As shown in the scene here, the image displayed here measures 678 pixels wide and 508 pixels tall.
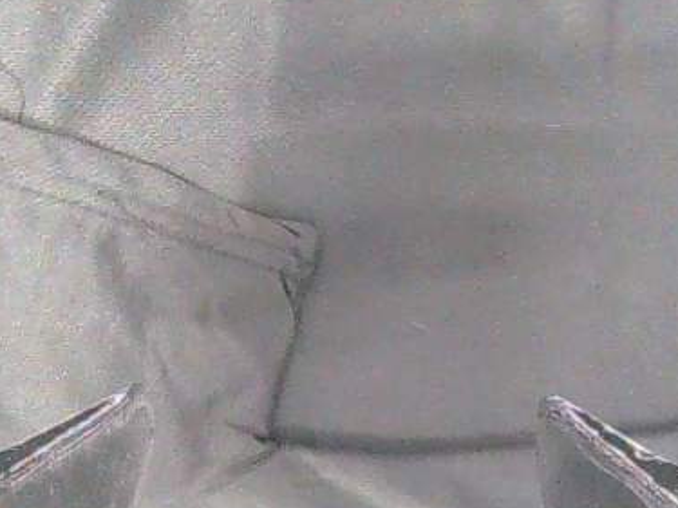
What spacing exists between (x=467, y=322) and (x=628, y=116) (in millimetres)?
87

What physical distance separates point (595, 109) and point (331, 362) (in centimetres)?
12.0

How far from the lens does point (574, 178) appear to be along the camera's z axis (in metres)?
0.24

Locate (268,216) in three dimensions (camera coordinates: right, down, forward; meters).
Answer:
(-0.021, -0.011, 0.219)

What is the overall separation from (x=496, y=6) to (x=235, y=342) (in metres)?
0.13

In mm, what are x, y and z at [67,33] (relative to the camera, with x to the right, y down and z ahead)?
(-73, -59, 199)

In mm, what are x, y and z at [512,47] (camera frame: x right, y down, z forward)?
(54, -64, 224)

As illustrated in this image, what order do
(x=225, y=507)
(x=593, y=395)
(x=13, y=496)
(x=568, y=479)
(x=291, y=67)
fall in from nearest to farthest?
1. (x=13, y=496)
2. (x=568, y=479)
3. (x=291, y=67)
4. (x=225, y=507)
5. (x=593, y=395)

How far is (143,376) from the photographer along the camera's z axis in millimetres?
220

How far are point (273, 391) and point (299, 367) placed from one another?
0.45 inches

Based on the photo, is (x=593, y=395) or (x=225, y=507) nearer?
(x=225, y=507)

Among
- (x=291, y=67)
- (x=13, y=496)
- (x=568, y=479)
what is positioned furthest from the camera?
(x=291, y=67)

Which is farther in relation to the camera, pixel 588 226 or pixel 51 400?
pixel 588 226

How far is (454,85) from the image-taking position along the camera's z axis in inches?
8.76

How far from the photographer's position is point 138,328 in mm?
217

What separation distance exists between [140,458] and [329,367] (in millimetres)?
96

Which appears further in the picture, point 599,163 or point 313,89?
point 599,163

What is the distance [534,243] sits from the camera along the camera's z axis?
0.24m

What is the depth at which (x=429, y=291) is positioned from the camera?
0.767 ft

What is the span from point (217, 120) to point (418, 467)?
0.444 feet

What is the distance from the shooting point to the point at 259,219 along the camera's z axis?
0.22m

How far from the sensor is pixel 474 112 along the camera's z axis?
0.23 metres

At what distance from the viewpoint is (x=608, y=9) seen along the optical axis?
0.23m
